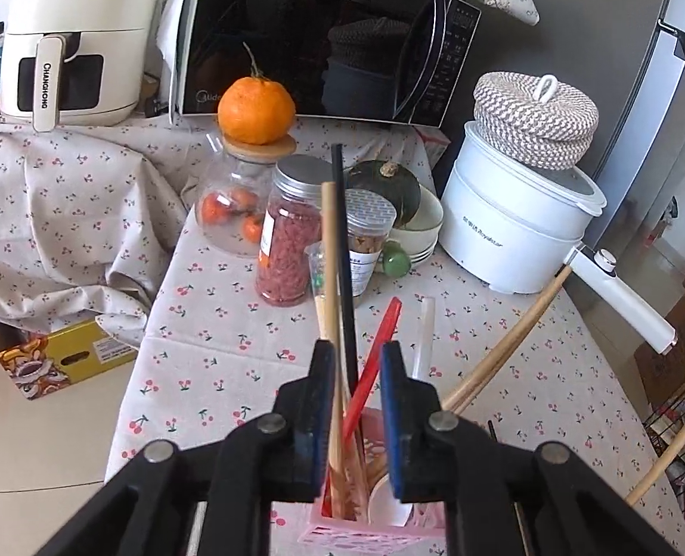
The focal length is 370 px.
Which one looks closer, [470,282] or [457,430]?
[457,430]

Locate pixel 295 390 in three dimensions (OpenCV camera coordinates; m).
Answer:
(-0.013, 0.030, 0.095)

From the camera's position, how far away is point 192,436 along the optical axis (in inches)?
9.94

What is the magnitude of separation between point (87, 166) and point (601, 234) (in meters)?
0.82

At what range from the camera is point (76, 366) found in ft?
1.64

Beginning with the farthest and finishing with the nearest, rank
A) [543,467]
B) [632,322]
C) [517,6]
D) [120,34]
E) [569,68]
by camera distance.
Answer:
1. [569,68]
2. [517,6]
3. [632,322]
4. [120,34]
5. [543,467]

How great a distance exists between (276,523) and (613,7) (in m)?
0.86

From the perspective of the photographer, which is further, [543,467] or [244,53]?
[244,53]

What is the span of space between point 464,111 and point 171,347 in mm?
734

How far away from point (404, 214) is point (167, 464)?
15.78 inches

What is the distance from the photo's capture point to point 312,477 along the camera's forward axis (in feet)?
0.23

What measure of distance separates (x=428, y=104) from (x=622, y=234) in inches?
21.42

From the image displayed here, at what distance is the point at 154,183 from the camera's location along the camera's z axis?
443 millimetres

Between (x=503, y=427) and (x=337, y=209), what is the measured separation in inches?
11.80

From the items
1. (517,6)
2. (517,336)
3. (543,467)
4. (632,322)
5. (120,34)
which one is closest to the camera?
(543,467)

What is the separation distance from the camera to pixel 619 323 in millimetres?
1077

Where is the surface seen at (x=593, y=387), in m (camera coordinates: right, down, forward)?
(0.332, 0.151, 0.390)

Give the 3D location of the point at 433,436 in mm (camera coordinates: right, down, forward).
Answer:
(20, 35, 75)

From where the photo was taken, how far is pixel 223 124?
0.34 m

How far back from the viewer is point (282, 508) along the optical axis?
0.754 feet

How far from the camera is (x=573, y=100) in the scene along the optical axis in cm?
36.6

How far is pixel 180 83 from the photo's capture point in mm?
370
